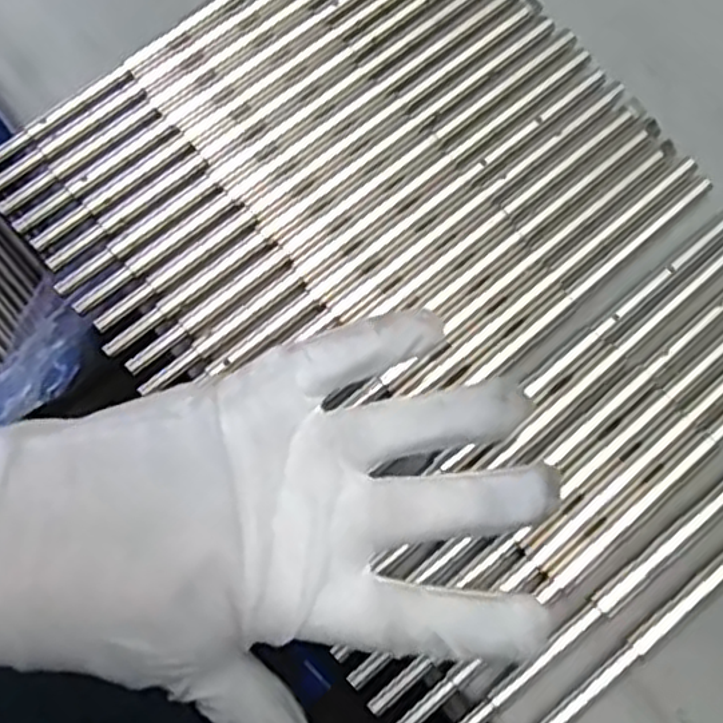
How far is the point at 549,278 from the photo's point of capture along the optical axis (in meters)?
0.30

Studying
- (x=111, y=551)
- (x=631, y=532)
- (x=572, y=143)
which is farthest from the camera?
(x=572, y=143)

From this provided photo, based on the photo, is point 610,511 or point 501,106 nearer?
point 610,511

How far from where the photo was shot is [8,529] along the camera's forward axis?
0.21 metres

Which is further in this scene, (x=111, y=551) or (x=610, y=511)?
(x=610, y=511)

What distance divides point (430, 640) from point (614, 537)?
7.8cm

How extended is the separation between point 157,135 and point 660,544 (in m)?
0.23

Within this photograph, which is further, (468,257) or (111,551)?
(468,257)

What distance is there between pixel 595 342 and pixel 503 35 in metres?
0.13

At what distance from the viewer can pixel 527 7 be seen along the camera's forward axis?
32.6 cm

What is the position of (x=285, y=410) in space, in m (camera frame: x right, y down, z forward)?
(-0.022, 0.014, 0.246)

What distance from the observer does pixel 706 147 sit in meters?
0.32

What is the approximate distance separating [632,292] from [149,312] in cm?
17.5

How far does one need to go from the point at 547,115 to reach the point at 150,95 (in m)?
0.15

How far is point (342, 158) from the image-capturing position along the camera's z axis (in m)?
0.31

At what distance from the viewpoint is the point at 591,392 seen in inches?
11.56

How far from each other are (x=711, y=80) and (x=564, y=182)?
77 millimetres

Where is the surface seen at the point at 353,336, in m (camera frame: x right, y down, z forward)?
(-0.002, -0.008, 0.256)

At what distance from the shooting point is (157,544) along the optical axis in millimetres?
222

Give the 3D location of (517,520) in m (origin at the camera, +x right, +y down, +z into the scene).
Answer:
(0.047, 0.047, 0.253)

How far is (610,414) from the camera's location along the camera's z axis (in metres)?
0.29

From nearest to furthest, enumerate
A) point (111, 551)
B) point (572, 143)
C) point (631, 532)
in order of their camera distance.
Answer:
1. point (111, 551)
2. point (631, 532)
3. point (572, 143)

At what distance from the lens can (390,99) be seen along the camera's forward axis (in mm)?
318
